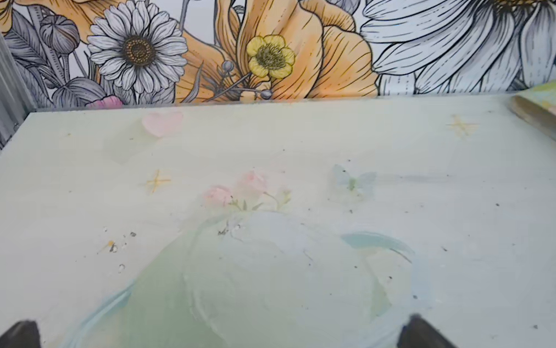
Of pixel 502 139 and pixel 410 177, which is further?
pixel 502 139

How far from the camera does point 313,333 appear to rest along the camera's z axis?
276 millimetres

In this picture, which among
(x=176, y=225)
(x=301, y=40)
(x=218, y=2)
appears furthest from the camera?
(x=301, y=40)

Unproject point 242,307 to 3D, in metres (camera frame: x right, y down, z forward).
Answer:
(-0.030, 0.091, 0.286)

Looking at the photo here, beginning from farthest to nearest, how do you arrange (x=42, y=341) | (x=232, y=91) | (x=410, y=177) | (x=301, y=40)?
(x=232, y=91), (x=301, y=40), (x=410, y=177), (x=42, y=341)

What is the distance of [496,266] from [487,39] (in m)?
0.26

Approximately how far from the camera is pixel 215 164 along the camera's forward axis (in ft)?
1.27

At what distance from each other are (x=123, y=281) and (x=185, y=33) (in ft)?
0.91

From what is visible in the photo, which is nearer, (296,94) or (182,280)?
(182,280)

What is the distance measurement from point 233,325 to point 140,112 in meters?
0.28

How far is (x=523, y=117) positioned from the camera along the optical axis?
43.2 cm

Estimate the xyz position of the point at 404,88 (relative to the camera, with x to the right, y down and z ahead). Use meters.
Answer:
(0.156, -0.105, 0.493)

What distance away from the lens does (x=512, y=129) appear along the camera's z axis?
0.42 m

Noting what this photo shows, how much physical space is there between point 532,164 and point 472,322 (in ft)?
0.59

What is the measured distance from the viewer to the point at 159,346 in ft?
0.87

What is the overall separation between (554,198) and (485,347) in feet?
0.52

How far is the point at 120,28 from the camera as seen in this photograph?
1.372 ft

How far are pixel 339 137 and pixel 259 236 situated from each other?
0.15 m

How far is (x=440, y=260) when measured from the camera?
319 mm

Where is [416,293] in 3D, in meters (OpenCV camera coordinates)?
(0.097, 0.079, 0.299)

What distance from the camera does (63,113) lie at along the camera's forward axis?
0.45 metres

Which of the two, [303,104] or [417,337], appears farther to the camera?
[303,104]

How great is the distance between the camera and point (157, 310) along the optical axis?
11.04 inches
